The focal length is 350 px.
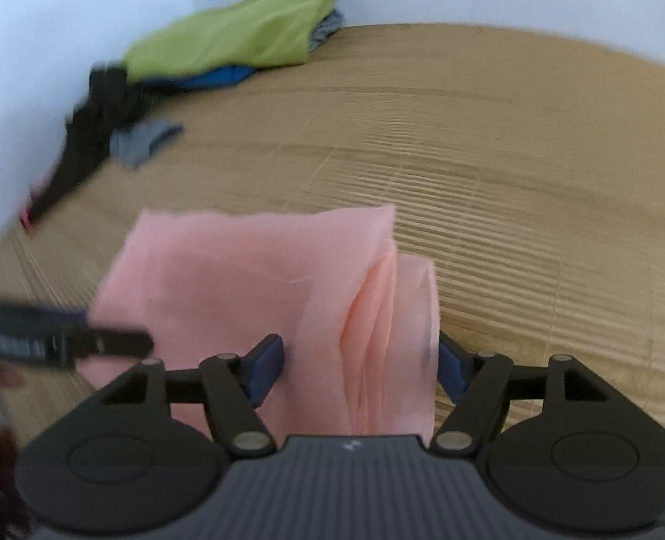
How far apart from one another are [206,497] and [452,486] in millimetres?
39

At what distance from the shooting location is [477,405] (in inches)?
2.73

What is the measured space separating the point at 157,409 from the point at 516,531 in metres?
0.072

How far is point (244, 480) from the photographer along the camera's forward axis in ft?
0.156

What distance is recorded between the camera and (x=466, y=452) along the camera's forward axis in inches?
2.09

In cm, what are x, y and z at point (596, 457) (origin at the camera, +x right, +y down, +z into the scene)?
(4.8, 3.4, 4.3)

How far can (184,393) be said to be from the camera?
8.7cm

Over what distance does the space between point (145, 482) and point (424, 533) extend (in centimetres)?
4.5

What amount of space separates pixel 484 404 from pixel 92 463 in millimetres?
83

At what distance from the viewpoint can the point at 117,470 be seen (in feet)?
0.149

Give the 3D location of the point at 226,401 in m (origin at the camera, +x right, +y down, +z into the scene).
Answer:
(-0.025, 0.030, 0.074)

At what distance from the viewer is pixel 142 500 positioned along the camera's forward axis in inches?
1.59

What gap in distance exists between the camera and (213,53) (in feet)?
1.507

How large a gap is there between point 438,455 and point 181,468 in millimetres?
46

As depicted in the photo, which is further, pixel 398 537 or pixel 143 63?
pixel 143 63

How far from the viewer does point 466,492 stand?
0.141 feet

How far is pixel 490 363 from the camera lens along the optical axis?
91mm

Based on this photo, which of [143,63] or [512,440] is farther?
[143,63]

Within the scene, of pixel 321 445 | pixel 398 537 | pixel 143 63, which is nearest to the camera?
pixel 398 537

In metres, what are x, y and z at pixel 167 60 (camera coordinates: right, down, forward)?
(-0.292, -0.366, 0.475)

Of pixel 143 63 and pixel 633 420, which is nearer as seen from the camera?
pixel 633 420

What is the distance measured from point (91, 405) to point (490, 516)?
8.4 centimetres

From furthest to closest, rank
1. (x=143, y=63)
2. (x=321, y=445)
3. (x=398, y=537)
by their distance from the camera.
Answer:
(x=143, y=63), (x=321, y=445), (x=398, y=537)
